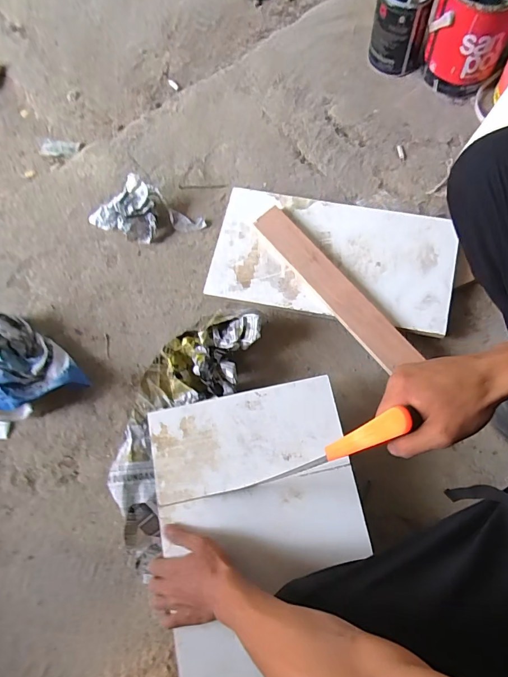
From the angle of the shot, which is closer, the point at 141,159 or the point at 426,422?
the point at 426,422

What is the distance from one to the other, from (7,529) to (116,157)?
0.713 meters

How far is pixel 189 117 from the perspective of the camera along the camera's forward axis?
2.919ft

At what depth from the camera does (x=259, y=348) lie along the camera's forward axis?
68.0 cm

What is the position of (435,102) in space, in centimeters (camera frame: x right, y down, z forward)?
(39.9, -48.5, 85.9)

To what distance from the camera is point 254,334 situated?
628 millimetres

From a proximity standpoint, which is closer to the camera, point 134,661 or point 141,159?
point 134,661

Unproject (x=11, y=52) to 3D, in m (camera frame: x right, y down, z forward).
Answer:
(-0.527, -0.620, 1.063)

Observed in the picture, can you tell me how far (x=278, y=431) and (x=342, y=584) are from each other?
222mm

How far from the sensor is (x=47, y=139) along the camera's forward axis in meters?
0.959

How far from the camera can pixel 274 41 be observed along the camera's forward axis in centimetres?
98.4

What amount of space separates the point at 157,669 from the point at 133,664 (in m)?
0.037

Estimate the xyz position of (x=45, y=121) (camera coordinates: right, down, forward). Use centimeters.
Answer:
(-43.6, -45.0, 98.9)

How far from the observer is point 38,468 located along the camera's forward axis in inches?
25.65

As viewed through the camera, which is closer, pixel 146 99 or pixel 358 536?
pixel 358 536

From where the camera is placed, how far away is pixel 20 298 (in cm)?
76.8

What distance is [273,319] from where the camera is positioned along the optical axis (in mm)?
701

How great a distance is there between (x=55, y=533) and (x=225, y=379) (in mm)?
359

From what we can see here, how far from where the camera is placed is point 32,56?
105.6 centimetres

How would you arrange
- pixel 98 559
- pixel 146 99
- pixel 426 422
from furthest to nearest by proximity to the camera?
pixel 146 99
pixel 98 559
pixel 426 422

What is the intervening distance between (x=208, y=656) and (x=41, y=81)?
1190 millimetres

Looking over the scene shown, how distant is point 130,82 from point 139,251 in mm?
465

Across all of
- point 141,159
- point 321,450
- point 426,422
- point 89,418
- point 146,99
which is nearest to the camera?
point 426,422
